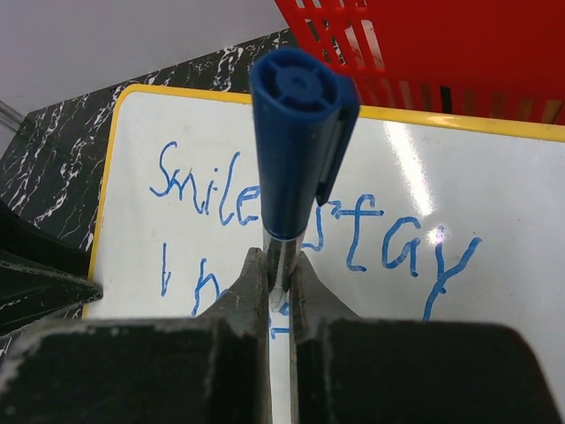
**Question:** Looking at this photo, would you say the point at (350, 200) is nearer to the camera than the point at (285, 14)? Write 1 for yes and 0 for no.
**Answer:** 1

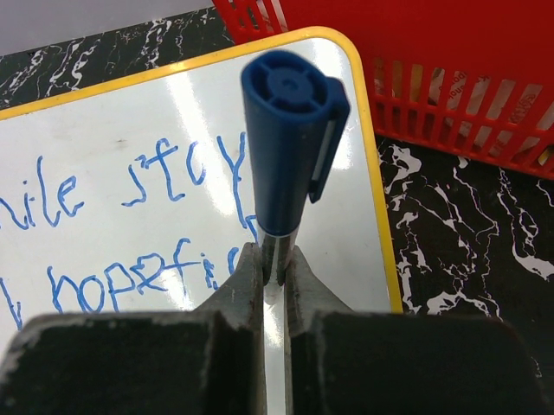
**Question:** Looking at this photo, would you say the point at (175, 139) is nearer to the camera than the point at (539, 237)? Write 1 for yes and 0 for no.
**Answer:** 1

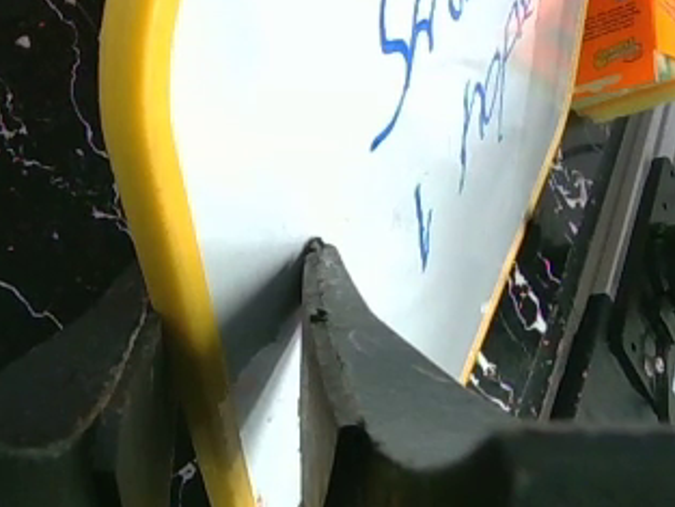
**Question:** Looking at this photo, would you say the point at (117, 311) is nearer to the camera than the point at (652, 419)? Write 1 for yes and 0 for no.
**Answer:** 1

